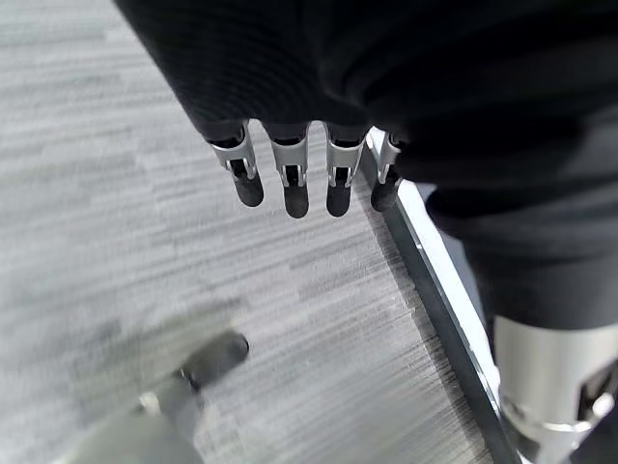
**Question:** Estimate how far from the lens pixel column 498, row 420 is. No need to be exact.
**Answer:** 495 mm, roughly.

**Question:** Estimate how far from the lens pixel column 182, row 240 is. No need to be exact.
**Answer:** 516 mm, roughly.

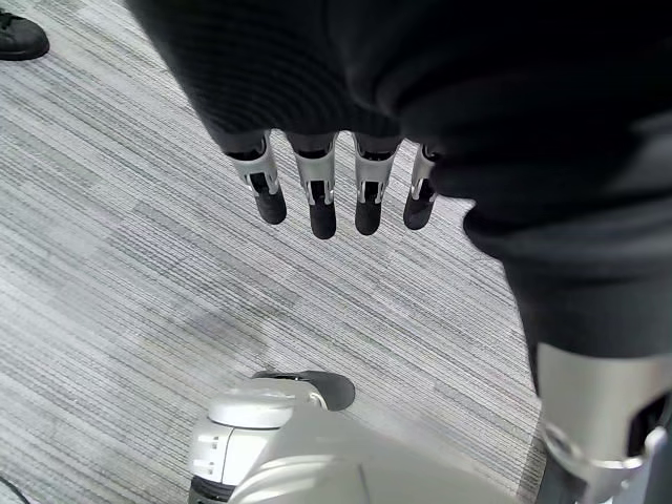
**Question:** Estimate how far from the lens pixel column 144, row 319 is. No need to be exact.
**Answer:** 503 mm, roughly.

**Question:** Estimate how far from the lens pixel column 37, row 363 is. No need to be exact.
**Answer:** 464 mm, roughly.

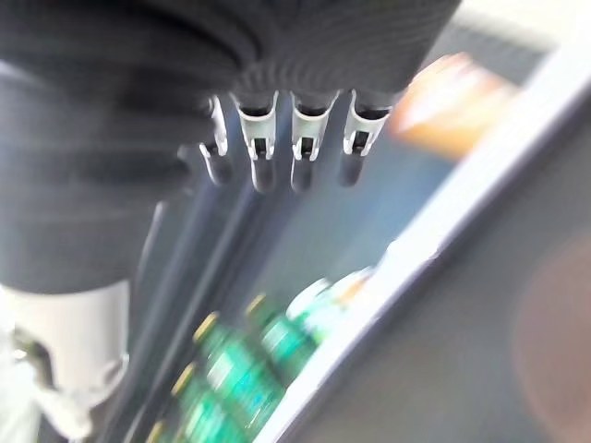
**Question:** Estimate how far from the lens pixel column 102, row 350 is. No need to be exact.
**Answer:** 123 mm, roughly.

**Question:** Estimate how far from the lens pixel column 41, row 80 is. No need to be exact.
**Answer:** 44 mm, roughly.

